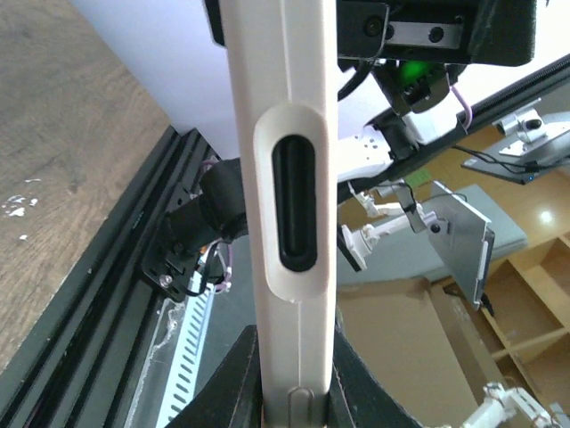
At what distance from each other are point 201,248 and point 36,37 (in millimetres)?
329

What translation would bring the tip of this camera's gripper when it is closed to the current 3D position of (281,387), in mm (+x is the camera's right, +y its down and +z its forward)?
(-2, -1, -26)

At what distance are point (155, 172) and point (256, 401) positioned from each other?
0.49m

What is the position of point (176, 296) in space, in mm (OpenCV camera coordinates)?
(-131, 93, 407)

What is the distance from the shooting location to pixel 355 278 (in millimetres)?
3622

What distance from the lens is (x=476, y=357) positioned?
119.66 inches

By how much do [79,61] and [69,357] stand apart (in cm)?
40.0

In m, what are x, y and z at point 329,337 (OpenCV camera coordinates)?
(0.008, 0.023, 0.065)

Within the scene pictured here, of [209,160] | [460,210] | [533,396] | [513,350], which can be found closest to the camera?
[209,160]

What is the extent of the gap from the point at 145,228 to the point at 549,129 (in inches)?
30.86

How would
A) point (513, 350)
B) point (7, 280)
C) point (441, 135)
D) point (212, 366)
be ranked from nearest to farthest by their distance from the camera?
point (7, 280), point (212, 366), point (441, 135), point (513, 350)

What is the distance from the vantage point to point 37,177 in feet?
1.08

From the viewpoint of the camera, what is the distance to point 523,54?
11.2 centimetres

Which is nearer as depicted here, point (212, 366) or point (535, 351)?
point (212, 366)

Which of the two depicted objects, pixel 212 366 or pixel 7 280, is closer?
pixel 7 280

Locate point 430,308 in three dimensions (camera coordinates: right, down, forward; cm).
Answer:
(136.5, 87.3, 333.8)

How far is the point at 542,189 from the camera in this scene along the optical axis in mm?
3582

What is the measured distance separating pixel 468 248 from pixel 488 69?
14.22 inches

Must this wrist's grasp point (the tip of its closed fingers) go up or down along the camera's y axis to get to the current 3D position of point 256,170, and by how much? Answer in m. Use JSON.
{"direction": "up", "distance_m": 0.042}

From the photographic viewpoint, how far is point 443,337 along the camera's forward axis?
3119 millimetres

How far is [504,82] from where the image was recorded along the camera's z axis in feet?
2.26

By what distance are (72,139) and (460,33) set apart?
16.02 inches

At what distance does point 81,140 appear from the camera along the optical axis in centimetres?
40.8

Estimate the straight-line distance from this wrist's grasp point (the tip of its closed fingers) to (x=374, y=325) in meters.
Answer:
3.56

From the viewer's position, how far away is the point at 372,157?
482 mm

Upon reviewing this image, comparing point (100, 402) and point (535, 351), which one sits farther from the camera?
point (535, 351)

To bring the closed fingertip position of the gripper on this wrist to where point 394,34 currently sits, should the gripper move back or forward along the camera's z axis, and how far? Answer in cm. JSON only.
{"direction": "forward", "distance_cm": 5.7}
